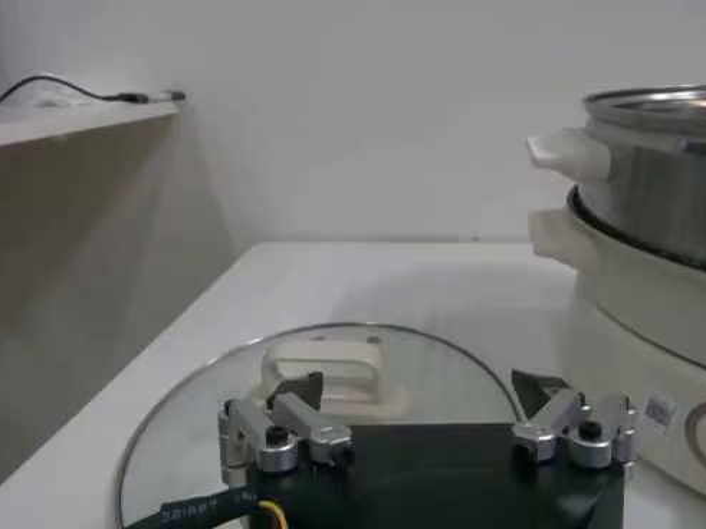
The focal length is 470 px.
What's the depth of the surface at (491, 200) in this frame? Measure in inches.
25.7 inches from the camera.
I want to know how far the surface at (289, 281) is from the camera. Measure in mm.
Depth: 595 millimeters.
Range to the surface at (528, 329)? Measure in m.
Looks like 0.452 meters.
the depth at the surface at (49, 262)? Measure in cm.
About 82.8 centimeters from the camera.
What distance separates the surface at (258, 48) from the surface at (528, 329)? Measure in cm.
Roughly 49.1 centimeters.
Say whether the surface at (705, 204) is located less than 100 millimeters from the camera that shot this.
no
